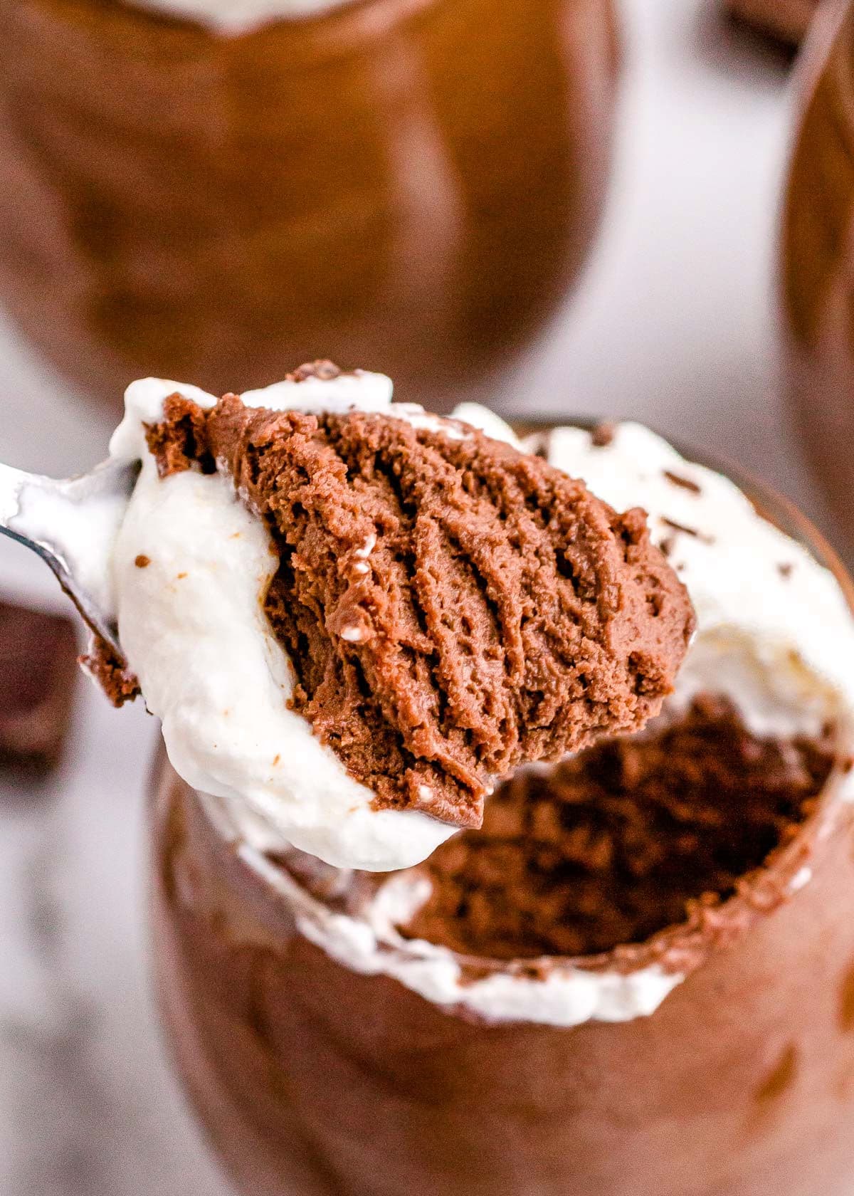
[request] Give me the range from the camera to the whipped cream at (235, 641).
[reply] 7 inches, roughly.
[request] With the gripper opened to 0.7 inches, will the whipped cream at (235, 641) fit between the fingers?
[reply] no
